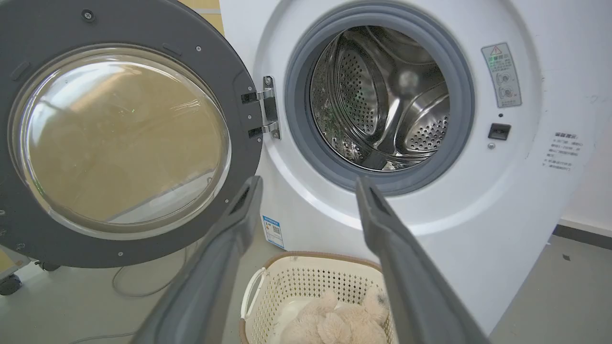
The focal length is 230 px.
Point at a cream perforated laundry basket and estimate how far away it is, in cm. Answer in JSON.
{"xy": [298, 274], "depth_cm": 59.4}
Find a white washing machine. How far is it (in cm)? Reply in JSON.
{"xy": [436, 96], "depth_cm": 66.1}
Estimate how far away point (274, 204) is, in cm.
66.3
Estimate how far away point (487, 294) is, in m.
0.408
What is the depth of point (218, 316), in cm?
6.4
